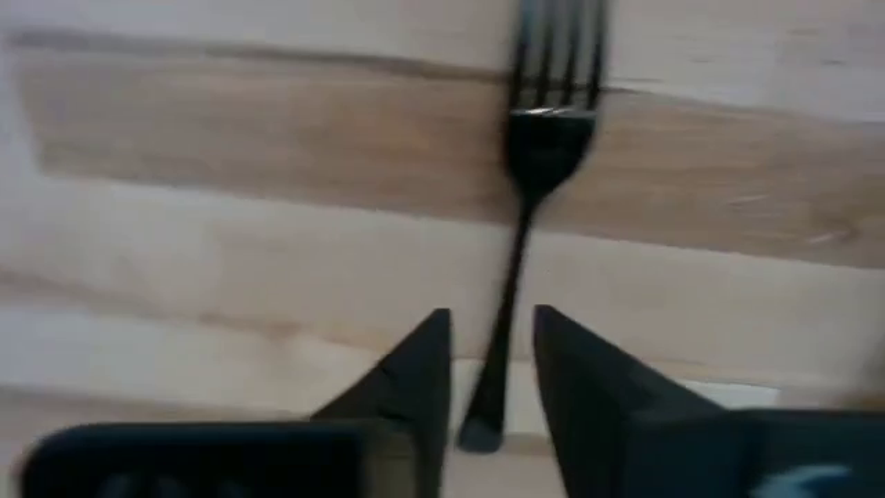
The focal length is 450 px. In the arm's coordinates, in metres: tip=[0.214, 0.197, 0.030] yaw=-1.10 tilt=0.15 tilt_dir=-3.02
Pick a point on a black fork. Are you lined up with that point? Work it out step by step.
Black fork: at (533, 181)
Spot straight below the gripper: (490, 247)
Error right in the picture ≈ 0.011 m
Error up in the picture ≈ 0.024 m
Picture right, in the arm's axes = (cos(yaw), sin(yaw)) = (cos(-1.10), sin(-1.10)) = (0.454, -0.891)
Picture up, in the arm's axes = (-sin(yaw), cos(yaw)) = (0.891, 0.454)
Move = error right × picture right + error up × picture up = 0.011 × (0.454, -0.891) + 0.024 × (0.891, 0.454) = (0.026, 0.001) m
Target = tip + move = (0.214, 0.197) + (0.026, 0.001) = (0.240, 0.198) m
Distance to move = √(0.026² + 0.001²) = 0.026 m
Lined up (within 0.02 m)? 0.026 ≥ 0.02, so no
